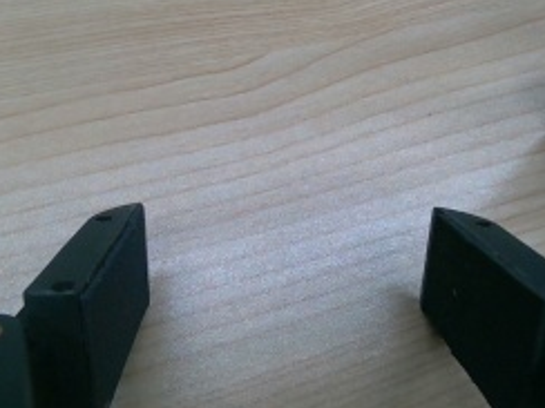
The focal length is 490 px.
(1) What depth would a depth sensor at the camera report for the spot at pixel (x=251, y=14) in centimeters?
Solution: 15.7 centimetres
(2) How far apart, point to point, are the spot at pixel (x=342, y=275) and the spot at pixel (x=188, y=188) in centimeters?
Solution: 4.4 centimetres
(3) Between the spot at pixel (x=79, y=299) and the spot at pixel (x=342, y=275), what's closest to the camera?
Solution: the spot at pixel (x=79, y=299)
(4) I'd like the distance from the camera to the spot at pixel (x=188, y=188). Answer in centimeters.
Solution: 12.3 centimetres
